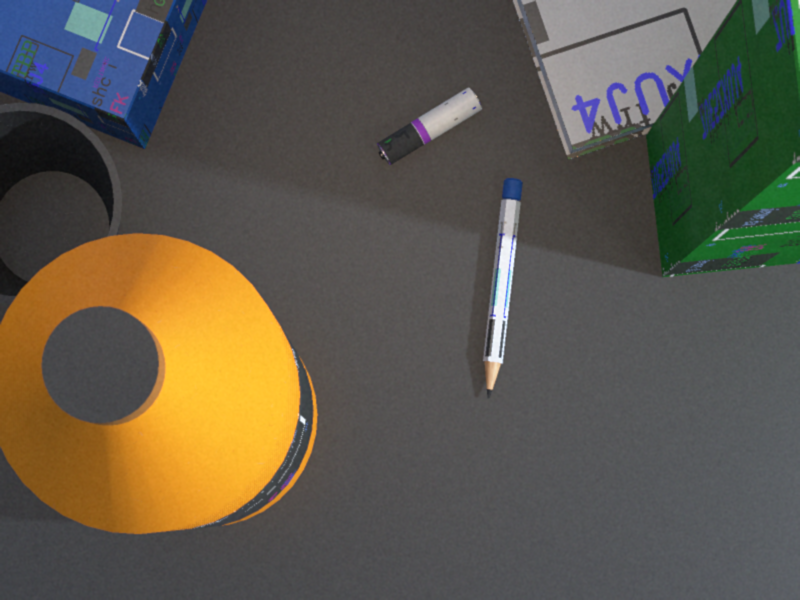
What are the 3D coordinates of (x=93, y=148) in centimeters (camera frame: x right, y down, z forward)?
(-11.4, -5.7, 78.9)

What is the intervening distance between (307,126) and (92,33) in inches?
4.11

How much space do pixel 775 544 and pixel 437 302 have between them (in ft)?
0.546

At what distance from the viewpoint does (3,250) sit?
2.792 feet

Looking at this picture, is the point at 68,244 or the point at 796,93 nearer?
the point at 796,93

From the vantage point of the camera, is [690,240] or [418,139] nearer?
[690,240]

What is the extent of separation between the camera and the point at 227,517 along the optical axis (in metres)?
0.710

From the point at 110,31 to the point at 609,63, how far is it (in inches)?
7.74

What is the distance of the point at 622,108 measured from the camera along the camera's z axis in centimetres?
83.6

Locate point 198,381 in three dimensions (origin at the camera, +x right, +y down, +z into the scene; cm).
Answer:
(-5.5, 2.2, 57.6)

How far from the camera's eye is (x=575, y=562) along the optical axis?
843mm

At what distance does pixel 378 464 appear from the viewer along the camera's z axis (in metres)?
0.847

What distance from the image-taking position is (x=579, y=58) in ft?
2.748

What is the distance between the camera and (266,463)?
0.626 metres

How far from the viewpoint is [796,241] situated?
30.34 inches

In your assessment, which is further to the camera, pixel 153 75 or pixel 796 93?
pixel 153 75

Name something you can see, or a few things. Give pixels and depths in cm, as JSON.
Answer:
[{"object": "cup", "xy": [50, 191], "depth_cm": 85.3}, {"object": "bottle", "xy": [151, 389], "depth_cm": 53.9}]

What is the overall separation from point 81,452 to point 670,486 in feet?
1.096
